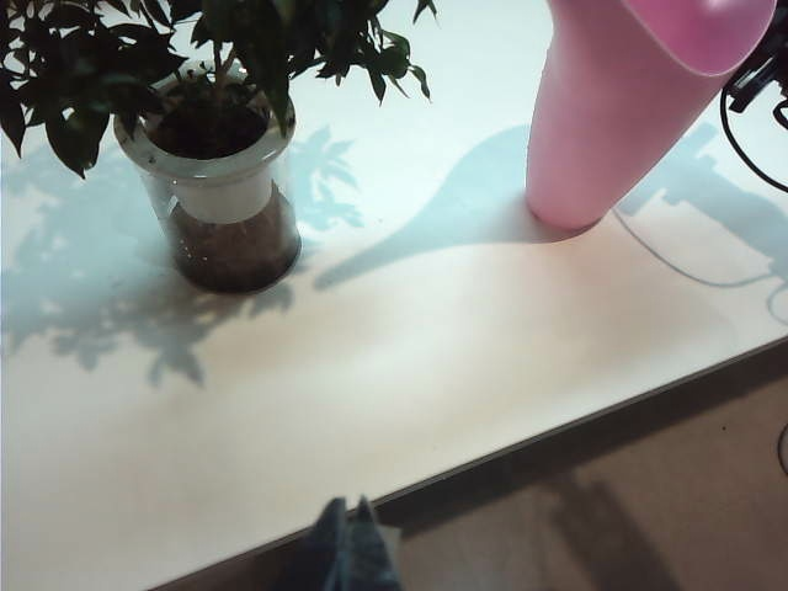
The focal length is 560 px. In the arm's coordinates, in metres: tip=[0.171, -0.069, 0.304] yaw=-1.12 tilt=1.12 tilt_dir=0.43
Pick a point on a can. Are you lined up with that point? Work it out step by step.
Can: at (616, 123)
Going straight down, the gripper lands: below the image
Error right in the image ~ 0.155 m
Error up in the image ~ 0.298 m
Image right, in the arm's axes = (cos(yaw), sin(yaw)) = (cos(-1.12), sin(-1.12)) = (0.436, -0.900)
Image up, in the arm's axes = (-sin(yaw), cos(yaw)) = (0.900, 0.436)
Move = error right * image right + error up * image up = 0.155 * (0.436, -0.900) + 0.298 * (0.900, 0.436) = (0.336, -0.010) m
Target = tip + move = (0.171, -0.069) + (0.336, -0.010) = (0.507, -0.079) m
Length of the move = sqrt(0.336**2 + (-0.010)**2) = 0.336 m
Lined up (within 0.02 m)? 0.336 >= 0.02, so no
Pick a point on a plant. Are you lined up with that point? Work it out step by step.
Plant: at (221, 160)
Going straight down, the gripper lands: below the image
Error right in the image ~ -0.099 m
Error up in the image ~ 0.239 m
Image right, in the arm's axes = (cos(yaw), sin(yaw)) = (cos(-1.12), sin(-1.12)) = (0.436, -0.900)
Image up, in the arm's axes = (-sin(yaw), cos(yaw)) = (0.900, 0.436)
Move = error right * image right + error up * image up = -0.099 * (0.436, -0.900) + 0.239 * (0.900, 0.436) = (0.172, 0.193) m
Target = tip + move = (0.171, -0.069) + (0.172, 0.193) = (0.343, 0.124) m
Length of the move = sqrt(0.172**2 + 0.193**2) = 0.259 m
Lined up (within 0.02 m)? 0.259 >= 0.02, so no
